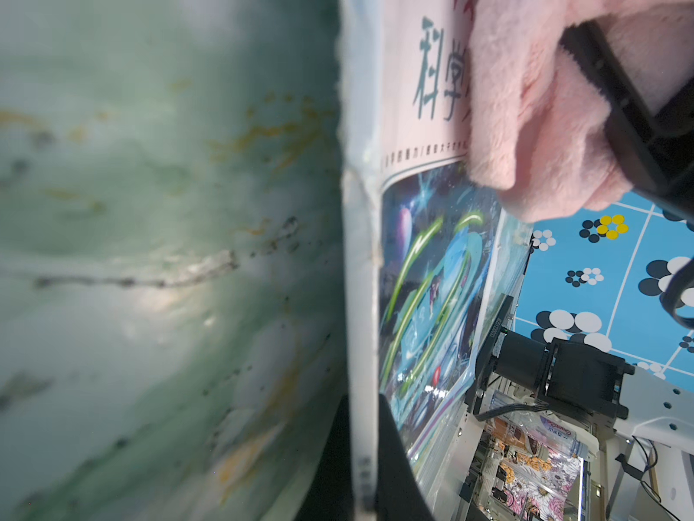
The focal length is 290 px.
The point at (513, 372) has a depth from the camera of 39 cm.
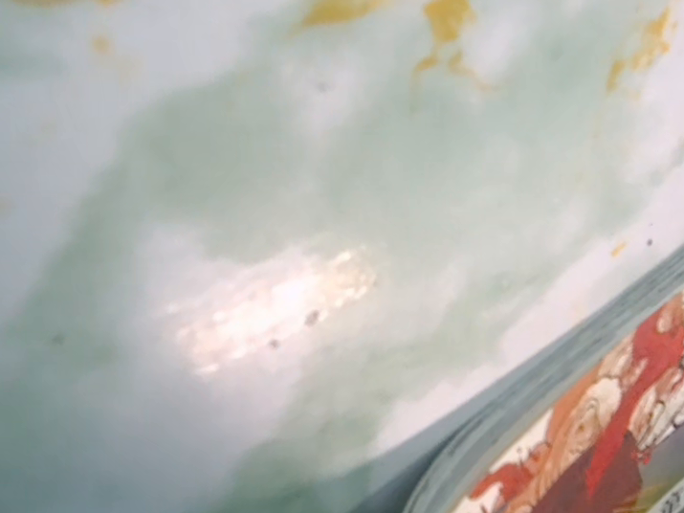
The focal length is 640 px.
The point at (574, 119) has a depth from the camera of 8 cm.
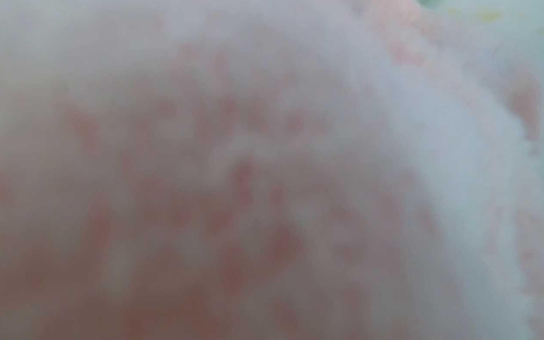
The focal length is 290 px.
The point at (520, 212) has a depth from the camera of 9 cm.
